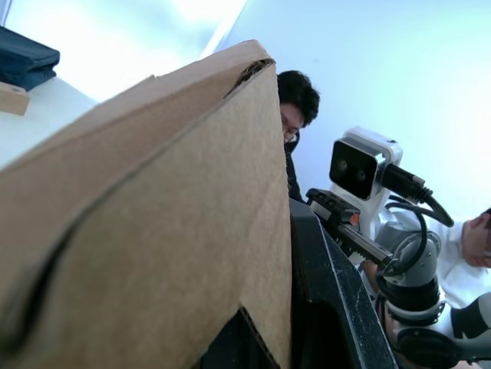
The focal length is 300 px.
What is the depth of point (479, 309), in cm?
32.4
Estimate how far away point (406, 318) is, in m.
0.331
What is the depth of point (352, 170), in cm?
22.3
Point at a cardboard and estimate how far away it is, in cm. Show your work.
Position in the image: (14, 98)
Edge pixels: (10, 112), (16, 86)
Span in pixels = √((16 - 10)² + (112 - 86)²) = 27 px
True span ≈ 4.7 cm
Depth = focal length × true span / span in pixels = 300 × 4.7 / 27 = 52.2 cm
